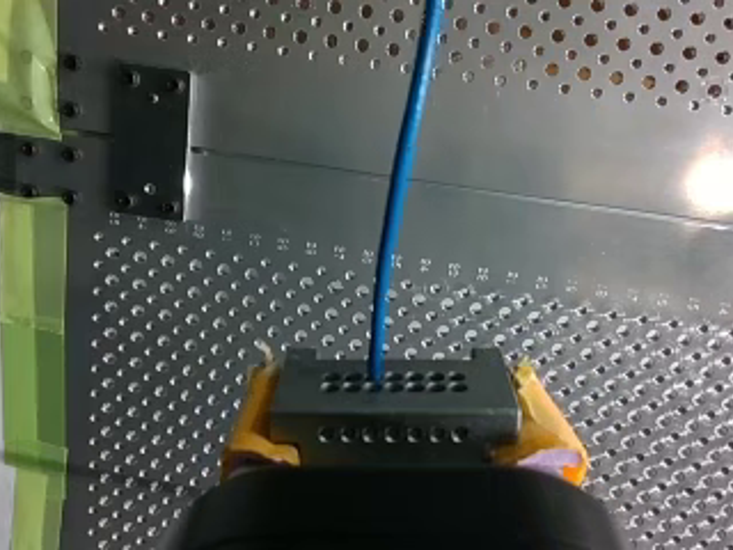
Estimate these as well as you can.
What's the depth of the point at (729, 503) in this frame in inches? 19.1 in
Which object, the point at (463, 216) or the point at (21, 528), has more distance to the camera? The point at (21, 528)
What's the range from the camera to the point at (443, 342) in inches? 18.9 in
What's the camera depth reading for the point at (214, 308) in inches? 19.5 in
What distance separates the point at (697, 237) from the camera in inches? 17.5 in
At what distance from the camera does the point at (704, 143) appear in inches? 17.0 in
